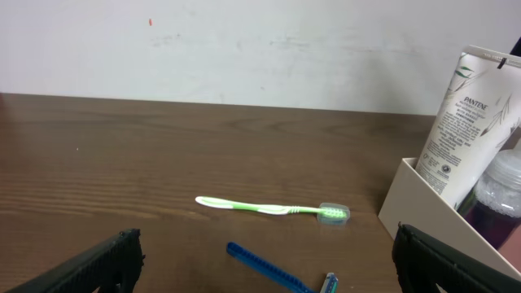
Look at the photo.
> If this image were rotated 180 degrees, which side of the tube would the gripper be on, left or right?
right
> Seen from the wrist camera, if a straight sideways move brings the gripper against the tube, which side of the tube, right or left, stays untouched?
right
